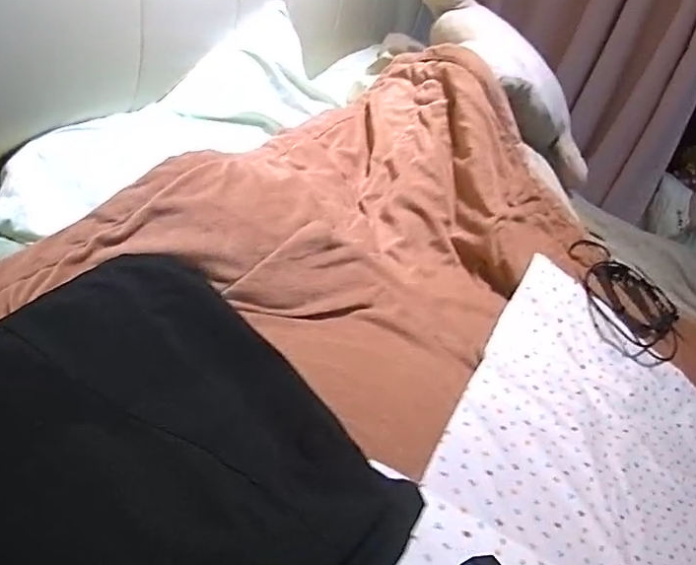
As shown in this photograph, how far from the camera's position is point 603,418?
2.348 feet

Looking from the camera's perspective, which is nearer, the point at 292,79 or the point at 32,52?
the point at 32,52

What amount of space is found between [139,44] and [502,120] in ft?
1.84

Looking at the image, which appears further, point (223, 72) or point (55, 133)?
point (223, 72)

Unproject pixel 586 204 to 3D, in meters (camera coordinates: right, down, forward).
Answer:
(0.590, -0.203, 1.394)

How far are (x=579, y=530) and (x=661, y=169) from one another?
4.650ft

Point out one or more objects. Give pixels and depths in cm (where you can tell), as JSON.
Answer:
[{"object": "folded black garment", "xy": [80, 488], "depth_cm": 26.7}, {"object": "orange blanket", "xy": [346, 232]}]

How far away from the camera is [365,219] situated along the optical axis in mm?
795

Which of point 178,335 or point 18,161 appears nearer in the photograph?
point 178,335

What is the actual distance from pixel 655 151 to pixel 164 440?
166.6 cm

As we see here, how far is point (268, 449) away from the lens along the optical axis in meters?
0.36

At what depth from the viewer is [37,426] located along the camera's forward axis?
0.29m

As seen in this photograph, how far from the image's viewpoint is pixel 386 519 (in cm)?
36.4

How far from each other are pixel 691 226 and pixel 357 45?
1.09 m

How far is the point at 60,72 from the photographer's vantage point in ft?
1.86

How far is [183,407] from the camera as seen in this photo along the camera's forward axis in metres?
0.35

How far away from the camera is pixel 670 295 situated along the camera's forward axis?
1108 mm

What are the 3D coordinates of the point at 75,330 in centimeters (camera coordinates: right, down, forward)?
(-17.8, 2.9, 36.5)
